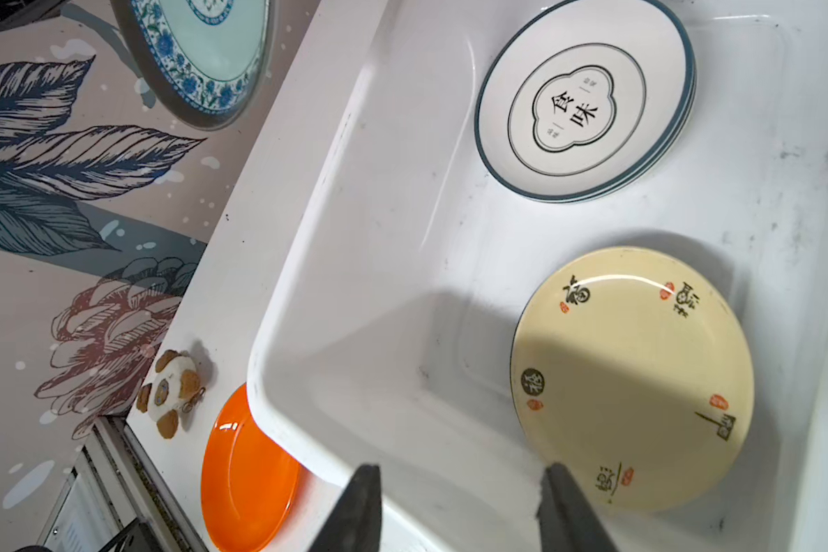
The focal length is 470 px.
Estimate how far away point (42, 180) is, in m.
0.59
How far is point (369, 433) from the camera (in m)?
0.30
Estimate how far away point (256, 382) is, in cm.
30.3
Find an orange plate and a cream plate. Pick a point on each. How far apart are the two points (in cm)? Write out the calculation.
Orange plate: pixel (250, 473), depth ≈ 48.3 cm
Cream plate: pixel (631, 377), depth ≈ 30.8 cm
Offset across the image ≈ 36.0 cm
Depth offset = 48.3 - 30.8 = 17.5 cm
Straight-line distance = sqrt(offset across the image^2 + depth offset^2) = sqrt(36.0^2 + 17.5^2) = 40.0 cm
